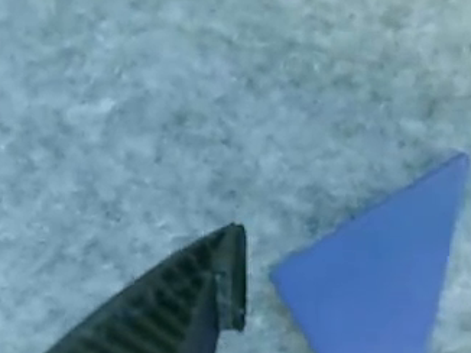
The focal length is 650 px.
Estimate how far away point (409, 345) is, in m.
0.134
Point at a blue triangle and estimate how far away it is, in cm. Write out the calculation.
Position in the image: (361, 290)
Opposite edges: (272, 279), (434, 313)
Size in the image = √((434 - 272)² + (313 - 279)²) = 166 px
True size ≈ 3.4 cm
Distance from the camera = focal length · true size / size in the image = 650 · 3.4 / 166 = 13.3 cm
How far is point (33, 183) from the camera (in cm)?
15.1
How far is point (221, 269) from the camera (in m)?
0.110
